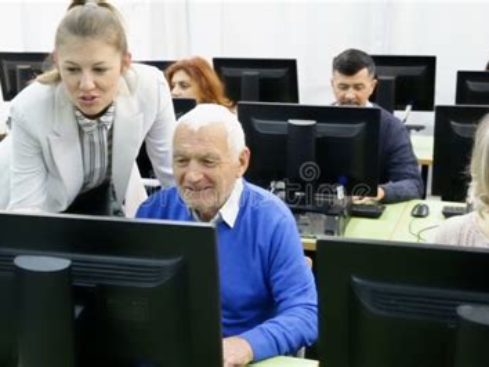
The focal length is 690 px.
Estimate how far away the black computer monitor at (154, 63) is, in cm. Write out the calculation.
Edges: (137, 61), (175, 61)
Physical size ≈ 25.7 cm
Size in the image = 175 - 137 = 38 px
Distance = focal length × physical size / size in the image = 690 × 25.7 / 38 = 466.7 cm
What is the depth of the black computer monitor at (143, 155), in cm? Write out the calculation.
Edges: (185, 98), (141, 176)
Physical size ≈ 38.0 cm
Size in the image = √((185 - 141)² + (176 - 98)²) = 90 px
Distance = focal length × physical size / size in the image = 690 × 38.0 / 90 = 291.3 cm
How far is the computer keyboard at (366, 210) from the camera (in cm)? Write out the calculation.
Edges: (348, 210), (383, 211)
Physical size ≈ 14.2 cm
Size in the image = √((383 - 348)² + (211 - 210)²) = 35 px
Distance = focal length × physical size / size in the image = 690 × 14.2 / 35 = 279.9 cm
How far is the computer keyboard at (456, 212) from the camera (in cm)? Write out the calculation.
Edges: (441, 212), (468, 208)
Physical size ≈ 10.6 cm
Size in the image = √((468 - 441)² + (212 - 208)²) = 27 px
Distance = focal length × physical size / size in the image = 690 × 10.6 / 27 = 270.9 cm
